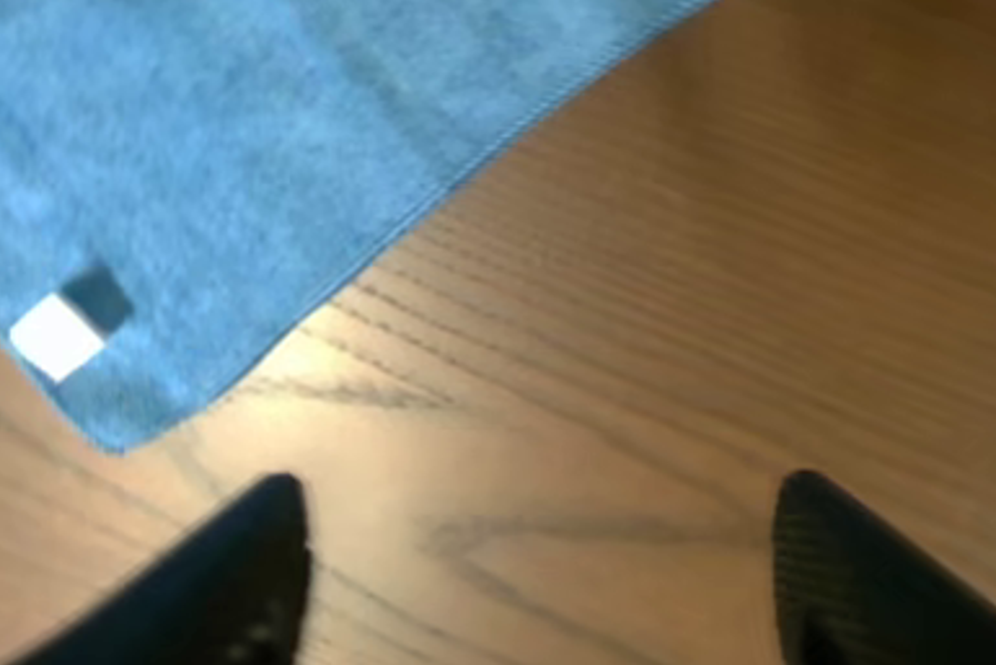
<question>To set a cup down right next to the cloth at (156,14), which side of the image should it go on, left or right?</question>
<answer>left</answer>
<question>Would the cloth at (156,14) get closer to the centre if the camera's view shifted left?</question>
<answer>yes</answer>
